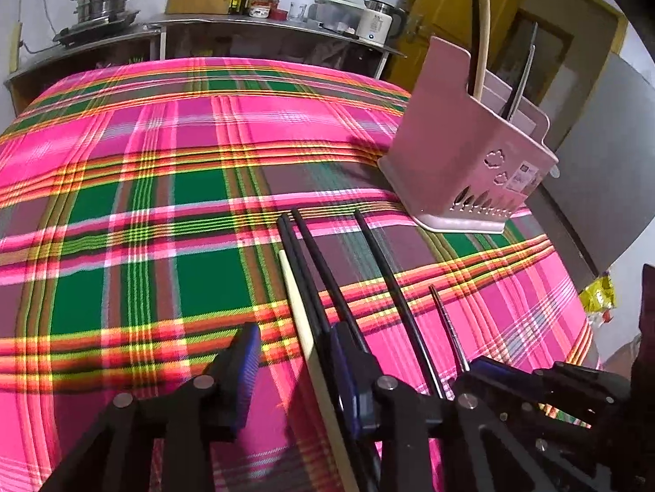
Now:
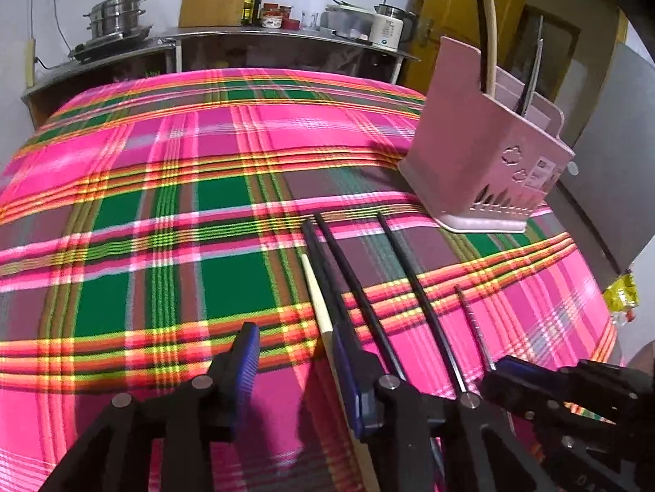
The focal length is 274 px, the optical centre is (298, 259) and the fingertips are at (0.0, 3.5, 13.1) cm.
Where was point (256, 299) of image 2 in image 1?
[232, 297]
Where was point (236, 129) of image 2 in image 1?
[216, 120]
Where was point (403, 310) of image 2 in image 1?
[379, 310]
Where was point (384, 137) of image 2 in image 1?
[366, 133]
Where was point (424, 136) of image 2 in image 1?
[407, 134]
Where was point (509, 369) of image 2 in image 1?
[484, 370]
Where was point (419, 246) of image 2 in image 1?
[396, 245]
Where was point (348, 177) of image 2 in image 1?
[327, 173]
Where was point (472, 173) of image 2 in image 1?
[454, 174]
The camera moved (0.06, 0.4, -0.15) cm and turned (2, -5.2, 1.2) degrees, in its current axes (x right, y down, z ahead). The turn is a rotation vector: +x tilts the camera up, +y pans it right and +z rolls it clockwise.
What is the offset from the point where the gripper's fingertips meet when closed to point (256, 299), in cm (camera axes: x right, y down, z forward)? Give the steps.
In image 1: (232, 297)
Lens distortion: small
Corrected for the turn = (232, 297) rotated by (-2, 5.2, -1.2) degrees = (258, 307)
Parallax in y = 307 − 299 = 8 px, too small to triangulate
Depth ≈ 14.0 cm
Right of the camera = (x − centre x) × depth / focal length = (256 − 298) × 14.0 / 274 = -2.1 cm
Down from the camera = (y − centre y) × depth / focal length = (299 − 259) × 14.0 / 274 = 2.0 cm
From the fingertips = (right, down, depth) − fingertips = (-2.1, 2.0, 14.0) − (0.0, 3.5, 13.1) = (-2.1, -1.5, 0.9) cm
Between the fingers? maybe
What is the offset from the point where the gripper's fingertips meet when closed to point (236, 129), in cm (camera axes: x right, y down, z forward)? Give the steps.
In image 1: (216, 120)
Lens distortion: too large to triangulate
Depth ≈ 24.2 cm
Right of the camera ≈ -6.0 cm
Down from the camera ≈ -12.8 cm
From the fingertips = (right, down, depth) − fingertips = (-6.0, -12.8, 24.2) − (0.0, 3.5, 13.1) = (-6.0, -16.3, 11.1) cm
Between the fingers? no
